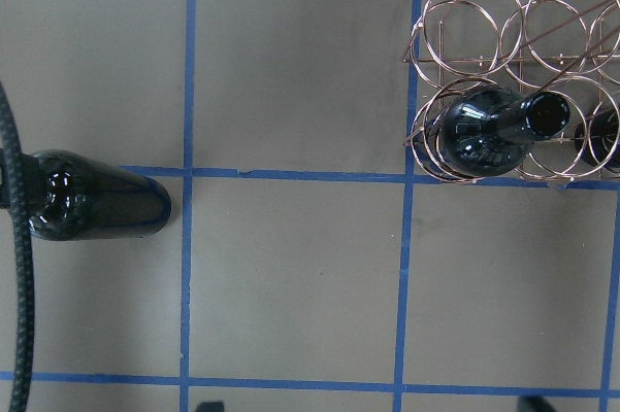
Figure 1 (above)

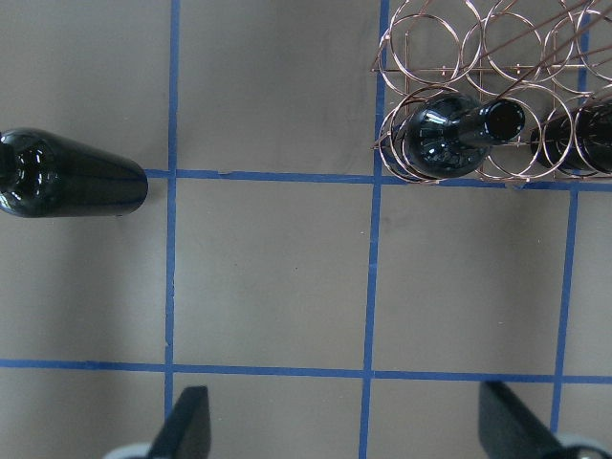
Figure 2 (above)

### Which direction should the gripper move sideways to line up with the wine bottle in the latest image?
Left

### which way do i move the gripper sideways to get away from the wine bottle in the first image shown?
Left

